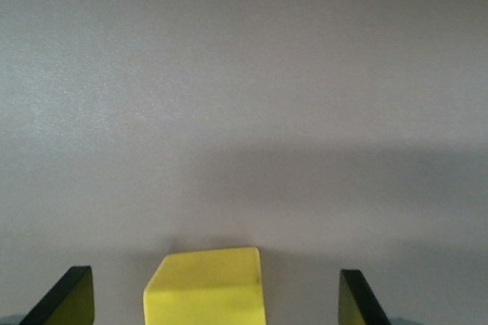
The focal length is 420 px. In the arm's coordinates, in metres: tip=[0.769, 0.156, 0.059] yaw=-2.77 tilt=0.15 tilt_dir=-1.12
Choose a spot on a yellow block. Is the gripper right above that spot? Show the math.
Yellow block: at (207, 315)
Going straight down, the gripper lands at: (223, 265)
Offset right in the image ≈ -0.006 m
Offset up in the image ≈ -0.016 m
Image right, in the arm's axes = (cos(yaw), sin(yaw)) = (cos(-2.77), sin(-2.77)) = (-0.932, -0.363)
Image up, in the arm's axes = (-sin(yaw), cos(yaw)) = (0.363, -0.932)
Move = offset right × image right + offset up × image up = -0.006 × (-0.932, -0.363) + (-0.016) × (0.363, -0.932) = (0.000, 0.017) m
New position = tip + move = (0.769, 0.156) + (0.000, 0.017) = (0.769, 0.173) m
Length of the move = √(0.000² + 0.017²) = 0.017 m
Lined up (within 0.02 m)? 0.017 < 0.02, so yes
